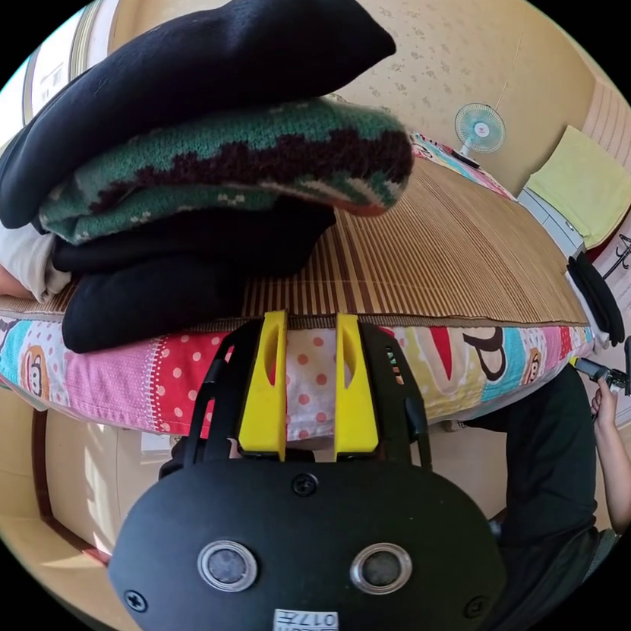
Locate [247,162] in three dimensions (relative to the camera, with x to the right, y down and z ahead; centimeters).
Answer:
(-4.1, -9.5, 10.9)

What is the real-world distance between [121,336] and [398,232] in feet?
1.53

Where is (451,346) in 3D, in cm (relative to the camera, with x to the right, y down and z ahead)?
(18.9, 4.3, 26.3)

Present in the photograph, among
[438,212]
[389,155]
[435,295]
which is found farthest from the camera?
[438,212]

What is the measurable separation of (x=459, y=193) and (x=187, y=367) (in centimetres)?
108.8

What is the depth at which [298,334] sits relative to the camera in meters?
0.23

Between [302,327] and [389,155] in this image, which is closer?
[389,155]

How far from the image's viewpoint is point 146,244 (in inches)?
7.00

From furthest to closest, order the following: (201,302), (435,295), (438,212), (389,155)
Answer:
(438,212) → (435,295) → (201,302) → (389,155)

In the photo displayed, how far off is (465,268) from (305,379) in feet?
1.31

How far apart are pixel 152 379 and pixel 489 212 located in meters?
1.19

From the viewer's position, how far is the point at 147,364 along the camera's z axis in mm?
190

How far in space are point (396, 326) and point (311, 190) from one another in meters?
0.19

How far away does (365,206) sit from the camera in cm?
16.1

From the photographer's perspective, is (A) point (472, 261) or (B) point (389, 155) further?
(A) point (472, 261)

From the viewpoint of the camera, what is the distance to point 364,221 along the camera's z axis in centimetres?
37.9

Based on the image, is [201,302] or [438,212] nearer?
[201,302]

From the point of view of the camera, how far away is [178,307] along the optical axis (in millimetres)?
179

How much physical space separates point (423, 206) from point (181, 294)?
2.001 ft

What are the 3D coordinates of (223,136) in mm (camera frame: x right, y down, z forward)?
(-56, -110, 97)

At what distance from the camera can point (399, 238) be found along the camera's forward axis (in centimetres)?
37.2

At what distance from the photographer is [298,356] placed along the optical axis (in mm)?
220

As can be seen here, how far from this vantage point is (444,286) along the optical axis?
323 mm
